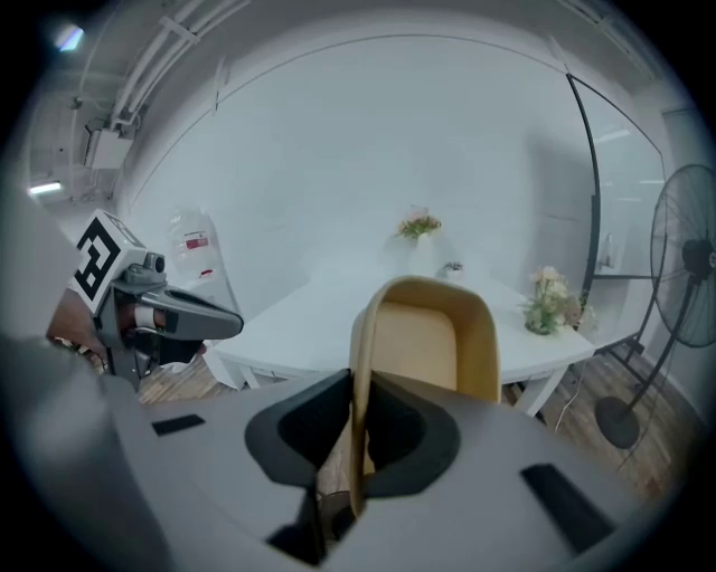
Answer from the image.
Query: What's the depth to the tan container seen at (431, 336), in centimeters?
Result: Depth: 13.7 centimeters.
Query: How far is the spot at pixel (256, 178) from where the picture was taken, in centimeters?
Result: 77.1 centimeters from the camera.
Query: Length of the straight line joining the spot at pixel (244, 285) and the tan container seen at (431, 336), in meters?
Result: About 1.226 meters apart.
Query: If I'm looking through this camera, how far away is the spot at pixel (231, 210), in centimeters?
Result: Close to 86.6 centimeters.
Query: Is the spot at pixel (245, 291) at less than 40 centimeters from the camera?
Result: No
